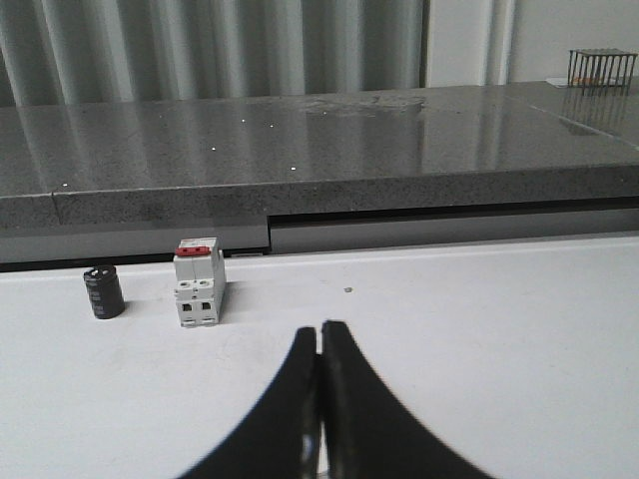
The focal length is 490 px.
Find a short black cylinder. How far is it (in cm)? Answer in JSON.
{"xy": [101, 279], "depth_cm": 47.2}
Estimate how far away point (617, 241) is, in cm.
59.3
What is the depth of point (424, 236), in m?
0.600
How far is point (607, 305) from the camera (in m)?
0.477
